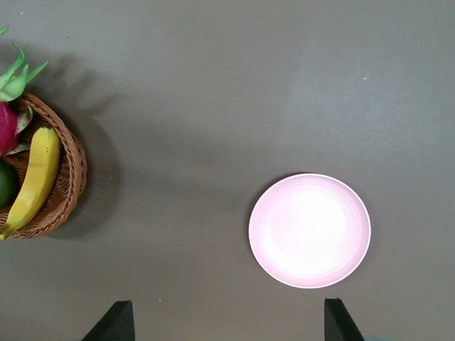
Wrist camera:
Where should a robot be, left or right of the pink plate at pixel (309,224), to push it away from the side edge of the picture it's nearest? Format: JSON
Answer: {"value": "right"}
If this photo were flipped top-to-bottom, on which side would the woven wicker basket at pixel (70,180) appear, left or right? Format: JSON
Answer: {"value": "left"}
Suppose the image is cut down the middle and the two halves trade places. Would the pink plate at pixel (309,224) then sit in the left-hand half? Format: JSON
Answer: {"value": "yes"}
